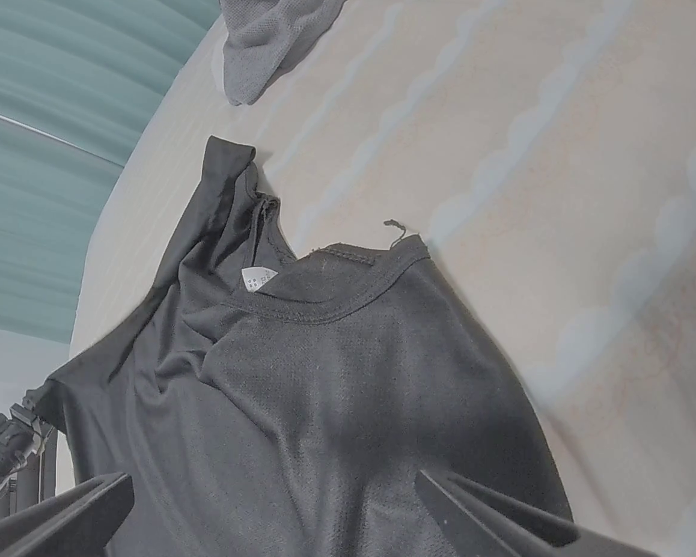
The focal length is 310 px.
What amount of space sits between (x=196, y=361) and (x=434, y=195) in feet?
0.650

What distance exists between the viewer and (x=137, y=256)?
44.2cm

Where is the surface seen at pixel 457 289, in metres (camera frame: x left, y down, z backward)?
(-0.047, 0.004, -0.135)

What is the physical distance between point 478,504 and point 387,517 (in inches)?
2.28

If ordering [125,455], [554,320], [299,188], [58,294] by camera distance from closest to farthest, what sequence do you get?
[554,320]
[299,188]
[125,455]
[58,294]

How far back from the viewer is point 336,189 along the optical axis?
0.198 metres

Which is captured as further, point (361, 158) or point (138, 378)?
point (138, 378)

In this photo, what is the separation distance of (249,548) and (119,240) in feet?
2.306

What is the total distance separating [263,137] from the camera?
283mm

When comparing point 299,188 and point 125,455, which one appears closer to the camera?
point 299,188

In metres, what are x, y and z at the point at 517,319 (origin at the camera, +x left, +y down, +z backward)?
(-0.066, 0.014, -0.117)

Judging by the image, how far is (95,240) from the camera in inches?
39.12

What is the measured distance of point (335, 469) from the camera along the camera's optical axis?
0.390 feet

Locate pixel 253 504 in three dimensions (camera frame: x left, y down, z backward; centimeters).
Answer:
(4.7, 12.7, -14.2)

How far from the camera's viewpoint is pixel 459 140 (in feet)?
0.516

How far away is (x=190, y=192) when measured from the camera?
1.184 ft

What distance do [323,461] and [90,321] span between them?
761 millimetres

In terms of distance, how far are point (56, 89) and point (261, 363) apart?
167.1cm

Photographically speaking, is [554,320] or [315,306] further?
[315,306]

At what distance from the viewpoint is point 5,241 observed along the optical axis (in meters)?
1.108

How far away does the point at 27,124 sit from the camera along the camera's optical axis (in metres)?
0.890

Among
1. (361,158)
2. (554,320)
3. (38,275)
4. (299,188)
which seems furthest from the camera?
(38,275)

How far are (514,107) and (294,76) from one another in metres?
0.225
